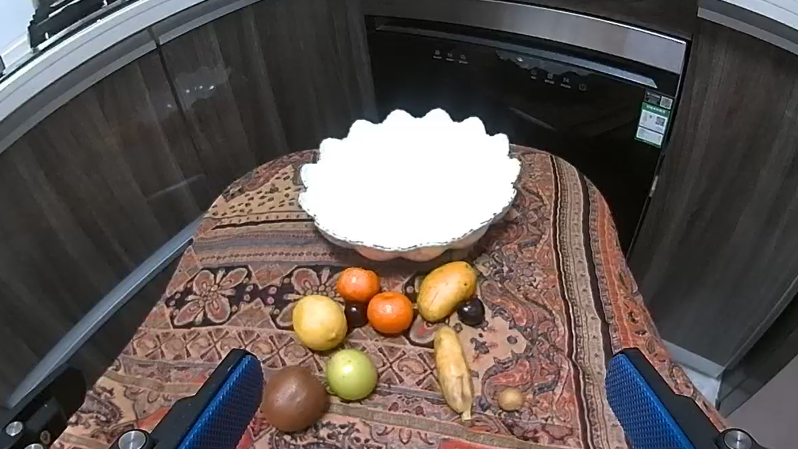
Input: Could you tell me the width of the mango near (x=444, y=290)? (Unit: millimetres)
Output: 48 millimetres
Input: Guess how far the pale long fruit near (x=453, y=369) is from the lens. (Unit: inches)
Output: 14.6 inches
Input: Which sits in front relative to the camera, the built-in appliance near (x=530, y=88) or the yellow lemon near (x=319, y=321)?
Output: The yellow lemon
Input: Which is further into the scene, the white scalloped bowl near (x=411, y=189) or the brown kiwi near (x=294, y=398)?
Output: The white scalloped bowl
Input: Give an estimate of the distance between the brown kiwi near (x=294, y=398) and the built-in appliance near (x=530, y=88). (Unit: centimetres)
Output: 57.3 centimetres
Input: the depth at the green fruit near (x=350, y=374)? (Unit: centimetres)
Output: 35.8 centimetres
